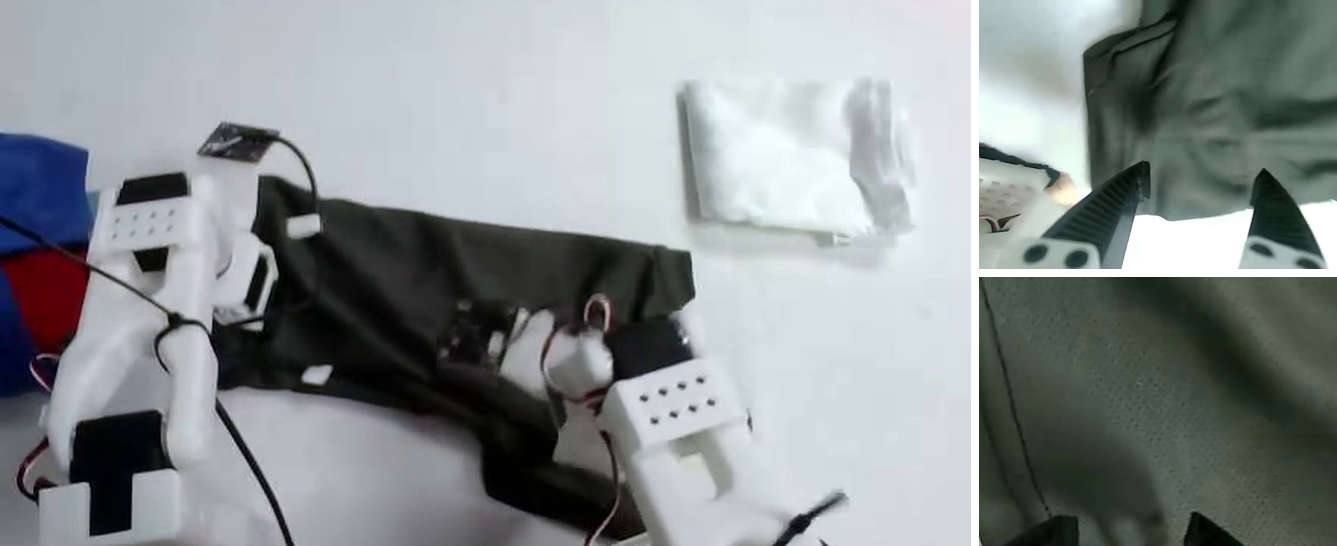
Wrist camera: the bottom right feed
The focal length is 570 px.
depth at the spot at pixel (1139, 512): 0.147 m
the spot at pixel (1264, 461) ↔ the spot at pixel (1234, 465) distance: 0.008 m
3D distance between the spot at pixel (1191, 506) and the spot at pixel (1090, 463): 0.028 m
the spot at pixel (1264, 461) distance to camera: 0.147 m
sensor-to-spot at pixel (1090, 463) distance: 0.142 m
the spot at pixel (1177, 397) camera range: 0.140 m
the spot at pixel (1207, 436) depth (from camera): 0.144 m
